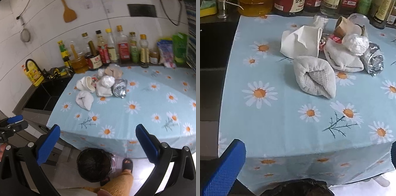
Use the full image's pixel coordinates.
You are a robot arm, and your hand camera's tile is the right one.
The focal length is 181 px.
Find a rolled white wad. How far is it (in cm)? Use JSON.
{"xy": [315, 78], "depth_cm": 34.3}
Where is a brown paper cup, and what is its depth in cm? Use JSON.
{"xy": [344, 27], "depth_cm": 42.1}
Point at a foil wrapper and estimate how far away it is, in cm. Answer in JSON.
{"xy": [372, 62], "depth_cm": 39.5}
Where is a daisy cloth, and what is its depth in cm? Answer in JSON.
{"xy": [378, 106], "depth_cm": 37.3}
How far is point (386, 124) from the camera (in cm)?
34.7
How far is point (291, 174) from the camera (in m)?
0.41
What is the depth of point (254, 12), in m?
0.48
